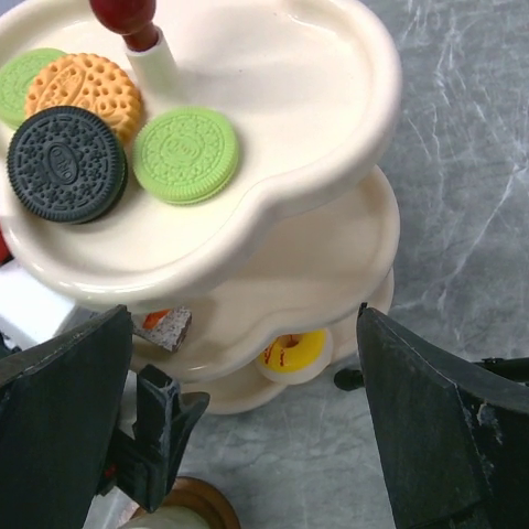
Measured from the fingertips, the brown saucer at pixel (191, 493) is 27.9 cm away.
